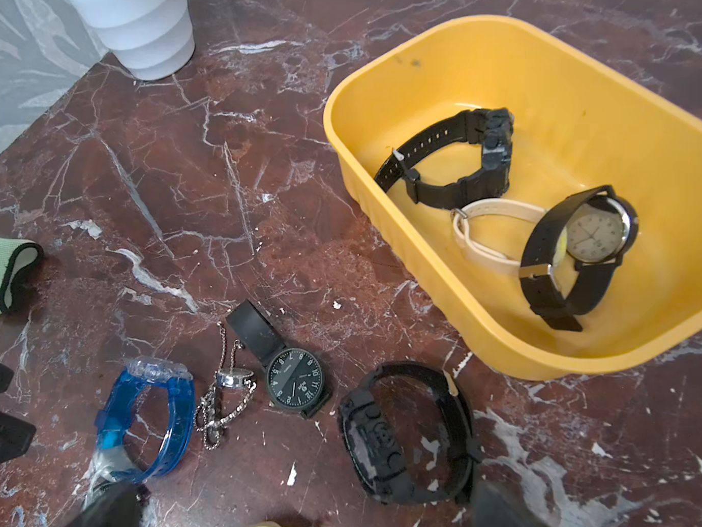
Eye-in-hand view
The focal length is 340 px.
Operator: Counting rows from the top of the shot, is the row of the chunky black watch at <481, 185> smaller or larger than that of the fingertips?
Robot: The row number is smaller for the chunky black watch at <481, 185>.
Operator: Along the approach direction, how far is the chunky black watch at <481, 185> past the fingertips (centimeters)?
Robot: I'd say 18.6cm.
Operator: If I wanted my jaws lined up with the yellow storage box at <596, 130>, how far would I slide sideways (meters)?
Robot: 0.197m right.
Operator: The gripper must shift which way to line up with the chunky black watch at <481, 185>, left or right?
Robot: Right, that's it.
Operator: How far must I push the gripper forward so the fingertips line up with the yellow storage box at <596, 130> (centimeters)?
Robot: Estimated 19.4cm.
